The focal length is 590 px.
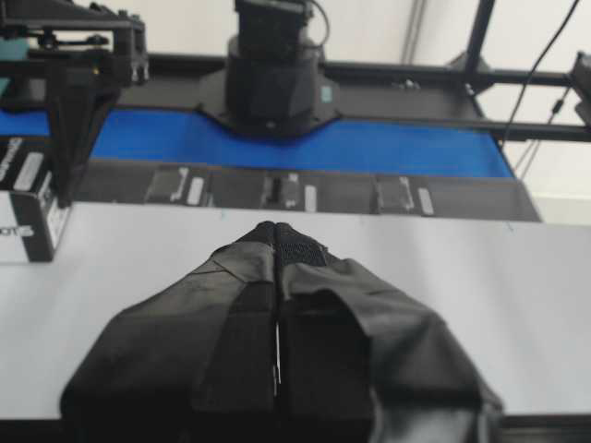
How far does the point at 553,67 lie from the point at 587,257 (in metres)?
1.429

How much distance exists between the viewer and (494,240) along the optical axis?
1.323 ft

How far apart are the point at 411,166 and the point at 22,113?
516 mm

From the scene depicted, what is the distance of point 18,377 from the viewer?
0.979ft

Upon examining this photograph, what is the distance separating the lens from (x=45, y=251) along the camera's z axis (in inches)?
13.94

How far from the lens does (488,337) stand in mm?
337

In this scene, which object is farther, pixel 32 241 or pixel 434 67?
pixel 434 67

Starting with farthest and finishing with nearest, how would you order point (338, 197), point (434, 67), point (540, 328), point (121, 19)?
point (434, 67)
point (338, 197)
point (121, 19)
point (540, 328)

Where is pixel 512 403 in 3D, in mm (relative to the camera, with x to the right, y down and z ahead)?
(118, 97, 303)

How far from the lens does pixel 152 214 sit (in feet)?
1.317

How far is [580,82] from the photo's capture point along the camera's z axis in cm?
90.6

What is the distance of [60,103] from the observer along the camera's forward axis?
0.359m

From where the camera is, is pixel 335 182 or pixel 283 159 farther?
pixel 283 159

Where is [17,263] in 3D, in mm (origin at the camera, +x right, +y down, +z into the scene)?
(-165, 28, 360)

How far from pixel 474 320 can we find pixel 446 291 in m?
0.026

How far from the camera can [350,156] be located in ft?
2.428

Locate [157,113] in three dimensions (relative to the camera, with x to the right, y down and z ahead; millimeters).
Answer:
(-171, -140, 789)

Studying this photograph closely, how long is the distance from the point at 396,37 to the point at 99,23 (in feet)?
4.082

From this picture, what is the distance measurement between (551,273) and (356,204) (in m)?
0.231

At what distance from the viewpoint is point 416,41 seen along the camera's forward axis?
1.516 m

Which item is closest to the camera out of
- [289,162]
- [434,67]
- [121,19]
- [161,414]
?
[161,414]

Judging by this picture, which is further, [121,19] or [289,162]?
[289,162]
